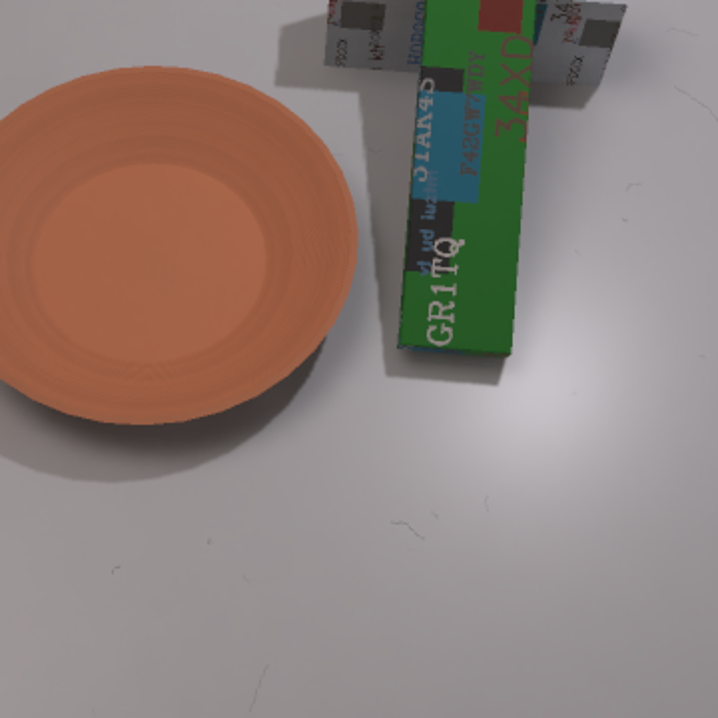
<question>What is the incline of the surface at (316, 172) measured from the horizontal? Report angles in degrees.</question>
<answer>about 33°</answer>
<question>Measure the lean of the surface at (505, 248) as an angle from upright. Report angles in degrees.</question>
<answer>about 69°</answer>
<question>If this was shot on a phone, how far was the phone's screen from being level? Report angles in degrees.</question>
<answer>about 28°</answer>
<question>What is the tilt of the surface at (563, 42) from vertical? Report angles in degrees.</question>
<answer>about 0°</answer>
